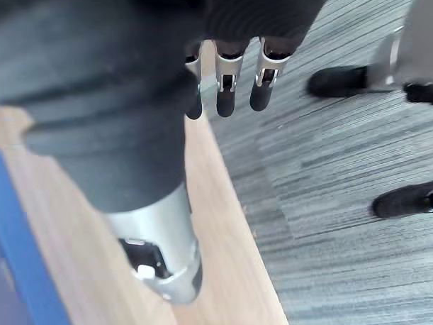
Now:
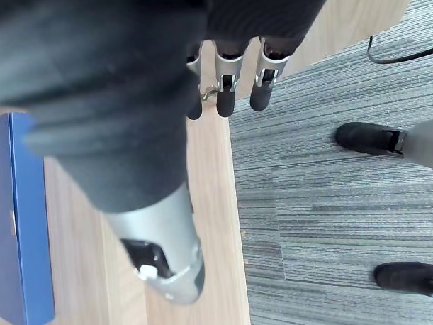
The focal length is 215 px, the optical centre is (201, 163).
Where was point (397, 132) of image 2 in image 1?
[365, 67]
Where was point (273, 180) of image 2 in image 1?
[259, 149]
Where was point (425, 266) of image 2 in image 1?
[417, 187]
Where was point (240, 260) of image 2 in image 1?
[248, 233]
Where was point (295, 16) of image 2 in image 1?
on the gripper
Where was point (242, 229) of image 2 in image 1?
[242, 204]
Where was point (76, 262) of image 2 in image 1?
[88, 293]
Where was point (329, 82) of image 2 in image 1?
hidden
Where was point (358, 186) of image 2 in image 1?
[340, 131]
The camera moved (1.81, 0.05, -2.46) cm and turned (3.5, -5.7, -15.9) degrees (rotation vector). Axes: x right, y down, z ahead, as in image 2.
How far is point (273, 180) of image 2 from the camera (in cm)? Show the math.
Match in image 1: (259, 149)
Lens distortion: small
With the camera's turn undone = (259, 149) rotated by (-3.5, 5.7, 15.9) degrees = (282, 182)
Disparity in x = 282 − 273 = 9 px, too small to triangulate
Estimated depth ≈ 62.6 cm
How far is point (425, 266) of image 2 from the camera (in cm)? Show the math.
Match in image 1: (417, 187)
Lens distortion: too large to triangulate
Estimated depth ≈ 46.1 cm
